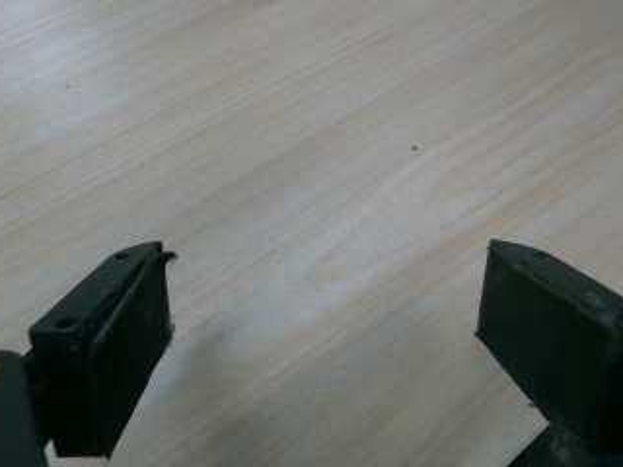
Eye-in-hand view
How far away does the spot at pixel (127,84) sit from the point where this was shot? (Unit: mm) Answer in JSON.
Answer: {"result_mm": 158}
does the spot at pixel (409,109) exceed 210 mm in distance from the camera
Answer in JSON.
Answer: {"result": false}
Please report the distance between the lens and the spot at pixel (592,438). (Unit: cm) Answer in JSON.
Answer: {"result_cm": 6.8}
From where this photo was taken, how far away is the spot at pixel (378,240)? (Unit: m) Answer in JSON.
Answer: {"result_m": 0.134}
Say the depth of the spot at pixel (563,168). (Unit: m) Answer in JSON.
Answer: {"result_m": 0.149}
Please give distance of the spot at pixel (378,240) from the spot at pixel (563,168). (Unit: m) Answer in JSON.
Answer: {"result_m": 0.072}
